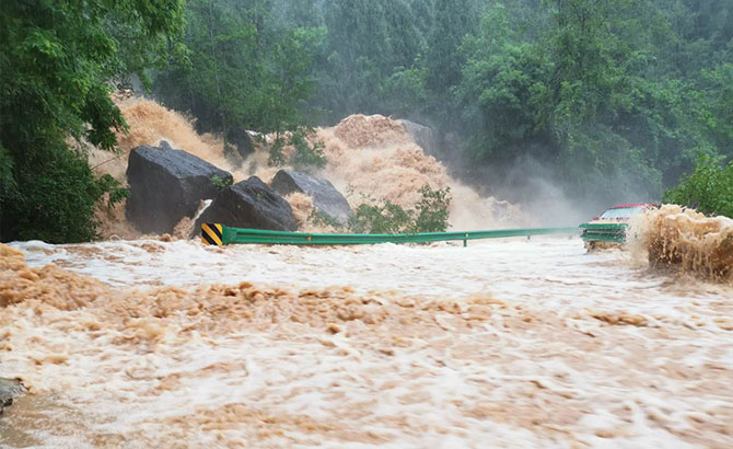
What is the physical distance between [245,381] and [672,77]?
1898 inches

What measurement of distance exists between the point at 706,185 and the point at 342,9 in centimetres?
4326

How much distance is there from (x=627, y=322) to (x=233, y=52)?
3697 cm

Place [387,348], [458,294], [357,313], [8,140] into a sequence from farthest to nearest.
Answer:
[8,140] → [458,294] → [357,313] → [387,348]

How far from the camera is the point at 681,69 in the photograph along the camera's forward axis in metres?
44.2

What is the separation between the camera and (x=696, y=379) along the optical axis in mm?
3324

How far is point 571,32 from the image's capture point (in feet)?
112

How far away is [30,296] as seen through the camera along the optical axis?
542 centimetres

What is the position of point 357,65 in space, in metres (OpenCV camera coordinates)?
(-0.88, -15.00, 49.97)

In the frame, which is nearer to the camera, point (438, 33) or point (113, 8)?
point (113, 8)

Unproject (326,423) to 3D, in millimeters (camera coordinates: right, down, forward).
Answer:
(-211, 1050, 2805)

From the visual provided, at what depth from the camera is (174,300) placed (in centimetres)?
576

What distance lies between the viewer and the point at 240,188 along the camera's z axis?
17.6 m

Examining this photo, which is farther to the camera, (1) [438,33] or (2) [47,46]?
(1) [438,33]

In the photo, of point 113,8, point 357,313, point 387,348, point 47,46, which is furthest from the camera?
point 113,8

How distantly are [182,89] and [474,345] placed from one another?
115ft

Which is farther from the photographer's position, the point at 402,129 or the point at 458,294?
the point at 402,129

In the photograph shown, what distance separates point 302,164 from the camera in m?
34.2

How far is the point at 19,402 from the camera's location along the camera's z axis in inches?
122

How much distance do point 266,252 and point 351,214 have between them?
12099 mm

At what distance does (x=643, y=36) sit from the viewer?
41.0 meters

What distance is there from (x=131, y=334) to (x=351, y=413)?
2547mm

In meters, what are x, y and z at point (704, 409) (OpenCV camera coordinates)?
(1.82, 0.99, 2.86)
